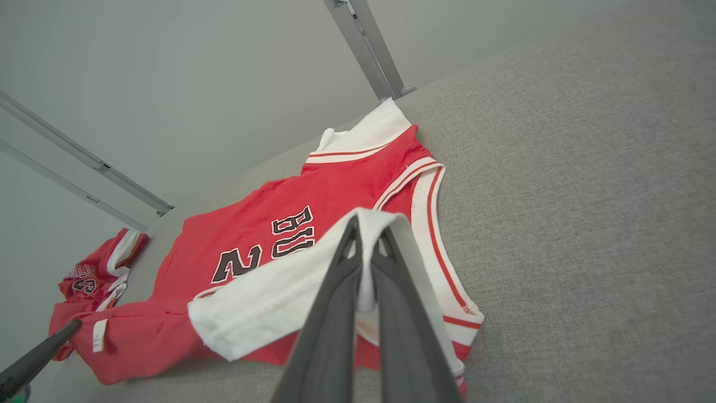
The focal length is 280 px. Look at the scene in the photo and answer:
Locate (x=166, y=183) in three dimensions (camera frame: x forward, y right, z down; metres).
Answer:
(1.041, -0.733, -0.064)

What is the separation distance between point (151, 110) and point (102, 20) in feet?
0.796

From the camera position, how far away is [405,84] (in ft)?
2.295

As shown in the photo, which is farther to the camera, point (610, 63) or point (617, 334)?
point (610, 63)

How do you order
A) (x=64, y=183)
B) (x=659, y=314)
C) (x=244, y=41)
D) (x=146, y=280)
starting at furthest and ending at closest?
(x=64, y=183)
(x=244, y=41)
(x=146, y=280)
(x=659, y=314)

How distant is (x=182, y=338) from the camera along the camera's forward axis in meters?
0.250

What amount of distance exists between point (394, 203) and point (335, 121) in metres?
0.577

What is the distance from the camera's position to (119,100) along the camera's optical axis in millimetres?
779

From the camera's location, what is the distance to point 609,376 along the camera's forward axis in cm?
13.4

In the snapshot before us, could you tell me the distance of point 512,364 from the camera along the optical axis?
0.514 feet

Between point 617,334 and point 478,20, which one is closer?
point 617,334

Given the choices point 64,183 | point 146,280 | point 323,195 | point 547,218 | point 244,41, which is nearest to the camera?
point 547,218

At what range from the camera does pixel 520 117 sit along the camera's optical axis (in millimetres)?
260

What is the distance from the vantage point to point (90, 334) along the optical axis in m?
0.288

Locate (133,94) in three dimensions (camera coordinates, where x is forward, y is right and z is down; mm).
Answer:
(762, -638, -302)

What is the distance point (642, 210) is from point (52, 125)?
139.5cm

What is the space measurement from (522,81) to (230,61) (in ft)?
2.177

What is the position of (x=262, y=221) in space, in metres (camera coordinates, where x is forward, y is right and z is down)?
(0.364, -0.126, 0.027)

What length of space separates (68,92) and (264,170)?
779 mm

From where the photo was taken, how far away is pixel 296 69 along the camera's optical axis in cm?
68.4

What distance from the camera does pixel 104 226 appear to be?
3.068ft

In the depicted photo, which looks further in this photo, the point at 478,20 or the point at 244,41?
the point at 244,41

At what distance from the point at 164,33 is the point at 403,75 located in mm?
584
